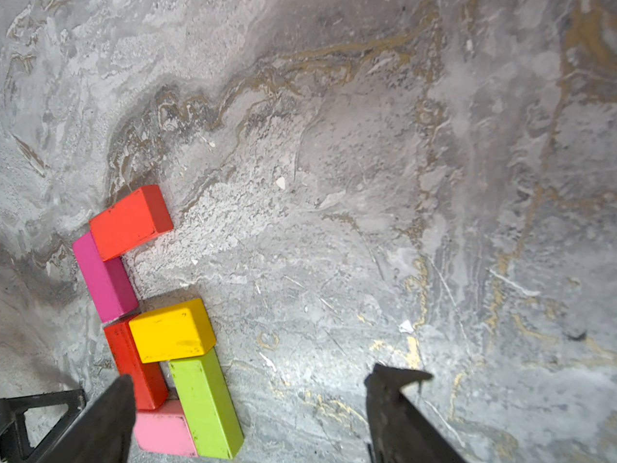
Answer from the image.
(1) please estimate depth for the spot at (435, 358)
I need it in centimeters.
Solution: Approx. 16.3 centimeters.
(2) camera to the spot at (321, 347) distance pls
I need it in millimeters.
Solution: Approx. 183 millimeters.
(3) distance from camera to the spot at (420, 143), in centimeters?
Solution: Approx. 14.4 centimeters.
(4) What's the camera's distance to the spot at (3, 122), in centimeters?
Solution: Approx. 24.0 centimeters.
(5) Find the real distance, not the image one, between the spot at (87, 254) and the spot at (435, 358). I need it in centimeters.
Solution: Approx. 22.5 centimeters.
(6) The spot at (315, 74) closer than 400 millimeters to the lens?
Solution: Yes.
